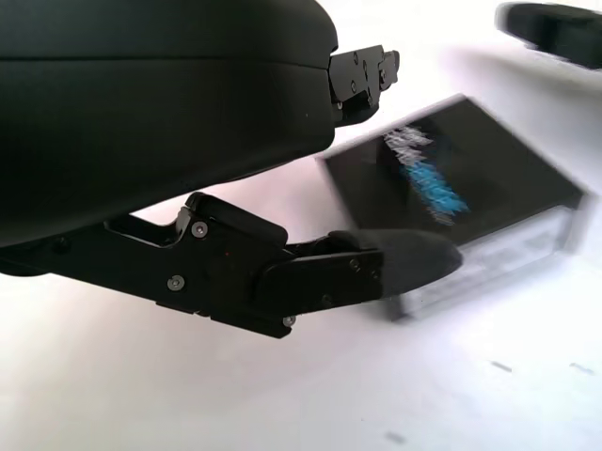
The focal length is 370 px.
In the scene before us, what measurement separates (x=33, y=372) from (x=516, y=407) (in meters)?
0.24

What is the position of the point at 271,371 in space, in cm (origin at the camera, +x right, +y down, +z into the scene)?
(-1.3, 7.0, 17.1)

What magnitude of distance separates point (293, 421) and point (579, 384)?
0.11m

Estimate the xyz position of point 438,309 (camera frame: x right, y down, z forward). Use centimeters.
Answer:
(6.4, 4.0, 16.8)

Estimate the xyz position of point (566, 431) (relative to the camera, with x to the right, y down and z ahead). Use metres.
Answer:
(0.097, 0.076, 0.133)

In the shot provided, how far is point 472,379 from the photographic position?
149 mm

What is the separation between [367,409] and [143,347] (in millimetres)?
118

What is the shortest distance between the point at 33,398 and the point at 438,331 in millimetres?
208

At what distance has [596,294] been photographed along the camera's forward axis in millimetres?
156

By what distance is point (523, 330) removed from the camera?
0.16 metres

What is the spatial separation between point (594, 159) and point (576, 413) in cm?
12.9

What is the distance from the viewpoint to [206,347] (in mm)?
185

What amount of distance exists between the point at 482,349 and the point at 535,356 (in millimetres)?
20

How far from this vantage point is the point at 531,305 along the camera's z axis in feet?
0.53

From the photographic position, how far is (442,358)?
15.6 cm

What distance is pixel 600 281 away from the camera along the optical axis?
0.16 metres

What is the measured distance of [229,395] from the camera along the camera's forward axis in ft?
0.56

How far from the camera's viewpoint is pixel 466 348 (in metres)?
0.16
